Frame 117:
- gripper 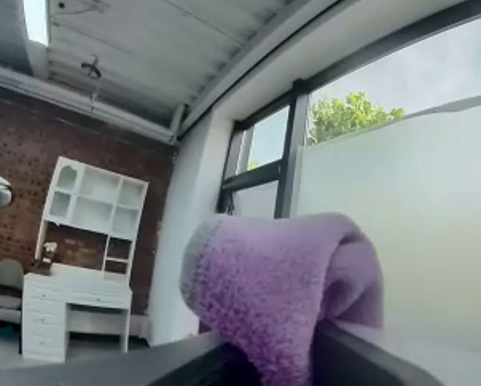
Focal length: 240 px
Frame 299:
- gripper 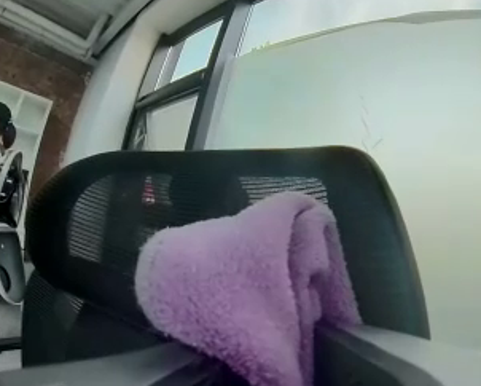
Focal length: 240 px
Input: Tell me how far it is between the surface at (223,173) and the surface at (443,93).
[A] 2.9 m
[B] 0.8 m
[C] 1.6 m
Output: [B]
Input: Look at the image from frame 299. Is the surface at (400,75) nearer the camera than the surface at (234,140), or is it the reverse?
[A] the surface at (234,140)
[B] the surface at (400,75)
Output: [B]
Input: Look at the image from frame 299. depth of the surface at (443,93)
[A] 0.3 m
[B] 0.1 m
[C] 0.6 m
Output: [C]
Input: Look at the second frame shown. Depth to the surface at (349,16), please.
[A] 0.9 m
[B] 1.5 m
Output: [A]
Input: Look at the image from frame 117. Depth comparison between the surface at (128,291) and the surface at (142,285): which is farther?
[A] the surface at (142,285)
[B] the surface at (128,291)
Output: [A]
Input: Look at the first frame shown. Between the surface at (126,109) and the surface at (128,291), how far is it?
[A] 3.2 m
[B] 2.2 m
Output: [B]
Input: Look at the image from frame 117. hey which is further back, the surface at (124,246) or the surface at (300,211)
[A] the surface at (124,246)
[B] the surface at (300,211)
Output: [A]
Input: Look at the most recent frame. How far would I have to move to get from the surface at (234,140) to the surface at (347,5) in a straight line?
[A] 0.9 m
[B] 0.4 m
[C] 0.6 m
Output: [A]
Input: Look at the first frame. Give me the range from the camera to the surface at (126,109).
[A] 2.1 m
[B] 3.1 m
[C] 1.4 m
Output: [B]
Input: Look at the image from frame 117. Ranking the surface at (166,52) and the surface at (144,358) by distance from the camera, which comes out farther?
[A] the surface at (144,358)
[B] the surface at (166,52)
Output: [B]
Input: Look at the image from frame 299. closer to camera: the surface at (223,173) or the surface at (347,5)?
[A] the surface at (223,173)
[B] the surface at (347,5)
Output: [A]
